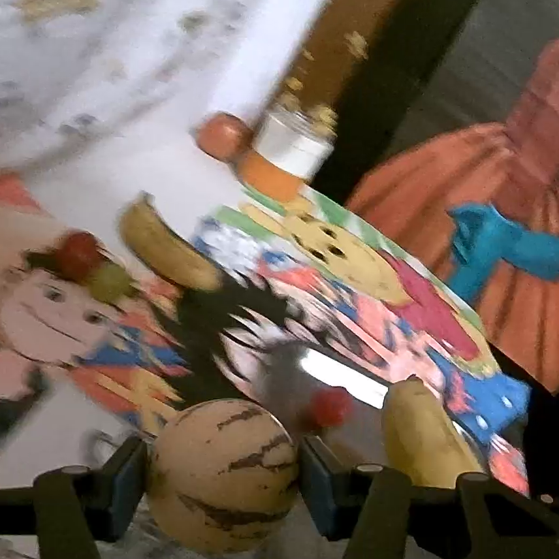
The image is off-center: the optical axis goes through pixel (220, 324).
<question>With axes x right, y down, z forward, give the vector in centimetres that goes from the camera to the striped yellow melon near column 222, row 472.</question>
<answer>[0.0, 3.8, 12.6]</answer>
